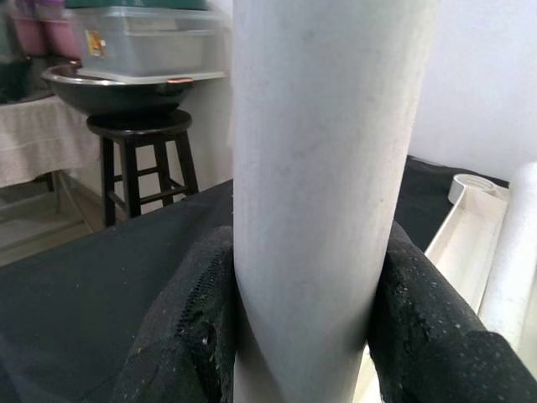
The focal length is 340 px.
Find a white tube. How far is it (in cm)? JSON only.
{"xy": [329, 71], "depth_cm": 5.1}
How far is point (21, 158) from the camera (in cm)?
87.8
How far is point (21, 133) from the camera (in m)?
0.860
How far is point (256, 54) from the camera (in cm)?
5.4
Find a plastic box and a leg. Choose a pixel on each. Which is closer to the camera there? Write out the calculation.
Plastic box: pixel (123, 41), depth ≈ 68.9 cm
Leg: pixel (161, 155), depth ≈ 97.5 cm
Comparison: 68.9 < 97.5
Closer to the camera: plastic box
